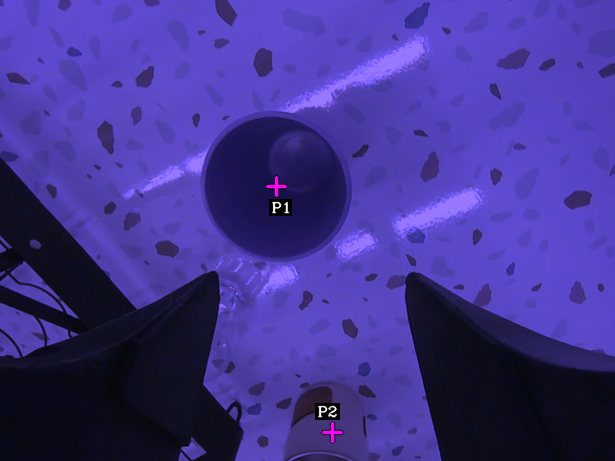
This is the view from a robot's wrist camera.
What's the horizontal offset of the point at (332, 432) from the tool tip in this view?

15 millimetres to the right

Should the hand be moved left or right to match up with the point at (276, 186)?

left

